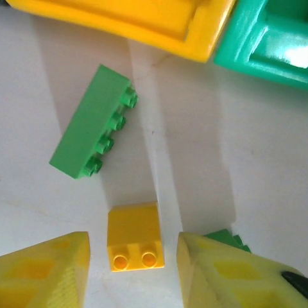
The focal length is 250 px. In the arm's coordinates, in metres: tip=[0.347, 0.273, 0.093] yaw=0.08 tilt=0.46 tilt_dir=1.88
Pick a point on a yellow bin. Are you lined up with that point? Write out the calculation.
Yellow bin: pixel (119, 16)
Where the gripper would land: (145, 202)
Gap right in the image ≈ -0.013 m
Gap up in the image ≈ 0.105 m
Image right, in the arm's axes = (cos(yaw), sin(yaw)) = (cos(0.08), sin(0.08)) = (0.997, 0.080)
Image up, in the arm's axes = (-sin(yaw), cos(yaw)) = (-0.080, 0.997)
Move = gap right × image right + gap up × image up = -0.013 × (0.997, 0.080) + 0.105 × (-0.080, 0.997) = (-0.021, 0.104) m
New position = tip + move = (0.347, 0.273) + (-0.021, 0.104) = (0.326, 0.377) m
Distance to move = √((-0.021)² + 0.104²) = 0.106 m
Lined up (within 0.02 m)? 0.106 ≥ 0.02, so no
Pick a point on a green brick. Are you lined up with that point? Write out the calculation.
Green brick: pixel (92, 122)
Where the gripper would land: (145, 202)
Gap right in the image ≈ -0.029 m
Gap up in the image ≈ 0.050 m
Image right, in the arm's axes = (cos(yaw), sin(yaw)) = (cos(0.08), sin(0.08)) = (0.997, 0.080)
Image up, in the arm's axes = (-sin(yaw), cos(yaw)) = (-0.080, 0.997)
Move = gap right × image right + gap up × image up = -0.029 × (0.997, 0.080) + 0.050 × (-0.080, 0.997) = (-0.033, 0.048) m
New position = tip + move = (0.347, 0.273) + (-0.033, 0.048) = (0.314, 0.321) m
Distance to move = √((-0.033)² + 0.048²) = 0.058 m
Lined up (within 0.02 m)? 0.058 ≥ 0.02, so no
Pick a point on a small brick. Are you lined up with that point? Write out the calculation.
Small brick: pixel (133, 244)
Where the gripper would land: (145, 202)
Gap right in the image ≈ -0.005 m
Gap up in the image ≈ -0.018 m
Image right, in the arm's axes = (cos(yaw), sin(yaw)) = (cos(0.08), sin(0.08)) = (0.997, 0.080)
Image up, in the arm's axes = (-sin(yaw), cos(yaw)) = (-0.080, 0.997)
Move = gap right × image right + gap up × image up = -0.005 × (0.997, 0.080) + (-0.018) × (-0.080, 0.997) = (-0.004, -0.018) m
New position = tip + move = (0.347, 0.273) + (-0.004, -0.018) = (0.343, 0.255) m
Distance to move = √((-0.004)² + (-0.018)²) = 0.018 m
Lined up (within 0.02 m)? 0.018 < 0.02, so yes
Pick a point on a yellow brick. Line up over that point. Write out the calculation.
Yellow brick: pixel (133, 228)
Where the gripper would land: (145, 202)
Gap right in the image ≈ -0.007 m
Gap up in the image ≈ -0.011 m
Image right, in the arm's axes = (cos(yaw), sin(yaw)) = (cos(0.08), sin(0.08)) = (0.997, 0.080)
Image up, in the arm's axes = (-sin(yaw), cos(yaw)) = (-0.080, 0.997)
Move = gap right × image right + gap up × image up = -0.007 × (0.997, 0.080) + (-0.011) × (-0.080, 0.997) = (-0.006, -0.012) m
New position = tip + move = (0.347, 0.273) + (-0.006, -0.012) = (0.341, 0.261) m
Distance to move = √((-0.006)² + (-0.012)²) = 0.013 m
Lined up to begin with (within 0.02 m)? 0.013 < 0.02, so yes
